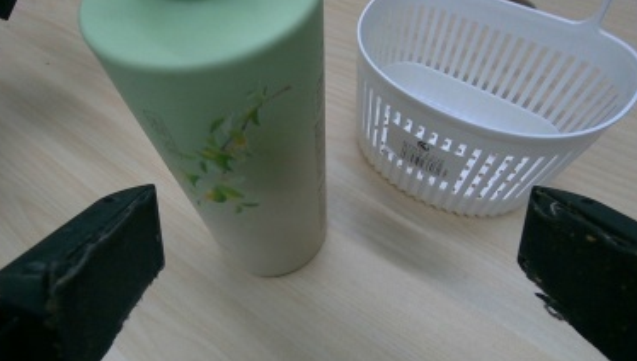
The Euclidean distance from point <280, 355> to the basket at <491, 114> measures 24.2 cm.
Measured from the camera, the bottle at <225, 123> is 11.7 cm away.
The estimated distance from the bottle at <225, 123> to point <123, 198> is 4.6 cm.
